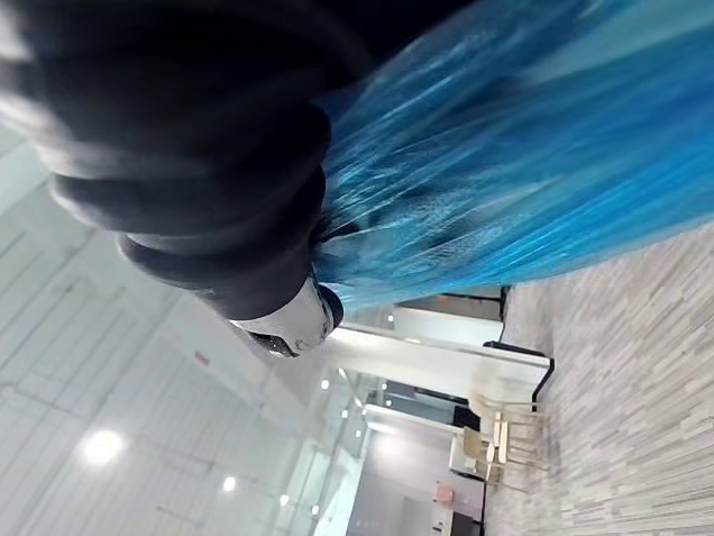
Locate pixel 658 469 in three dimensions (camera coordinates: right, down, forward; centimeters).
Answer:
(130.4, 87.0, 144.4)

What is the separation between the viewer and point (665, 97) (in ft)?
0.218

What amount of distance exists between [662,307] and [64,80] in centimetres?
217.4

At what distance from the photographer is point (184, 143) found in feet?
0.306

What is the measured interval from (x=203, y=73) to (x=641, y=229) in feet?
0.491

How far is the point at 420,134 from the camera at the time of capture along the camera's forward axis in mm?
74

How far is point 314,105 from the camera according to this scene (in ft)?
0.274

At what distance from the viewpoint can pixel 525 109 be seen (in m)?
0.069

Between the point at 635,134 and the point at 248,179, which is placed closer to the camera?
the point at 635,134

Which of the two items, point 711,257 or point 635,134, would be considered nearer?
point 635,134

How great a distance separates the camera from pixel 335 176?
0.268 ft

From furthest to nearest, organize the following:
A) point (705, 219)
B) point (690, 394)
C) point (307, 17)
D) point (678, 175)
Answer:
point (690, 394)
point (705, 219)
point (678, 175)
point (307, 17)

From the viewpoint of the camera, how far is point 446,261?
4.05 inches

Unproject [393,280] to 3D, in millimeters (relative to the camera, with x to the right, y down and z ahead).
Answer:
(15, 5, 142)

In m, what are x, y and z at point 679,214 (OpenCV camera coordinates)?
(0.113, -0.019, 0.121)

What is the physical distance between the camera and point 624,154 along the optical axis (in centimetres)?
7.3

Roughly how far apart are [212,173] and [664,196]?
143mm

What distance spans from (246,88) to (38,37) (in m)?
0.041

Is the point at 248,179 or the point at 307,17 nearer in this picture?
the point at 307,17

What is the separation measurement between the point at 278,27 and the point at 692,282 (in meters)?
1.963

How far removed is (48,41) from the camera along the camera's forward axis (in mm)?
74

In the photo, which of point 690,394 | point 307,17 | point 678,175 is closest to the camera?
point 307,17

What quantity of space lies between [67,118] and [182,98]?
31 millimetres
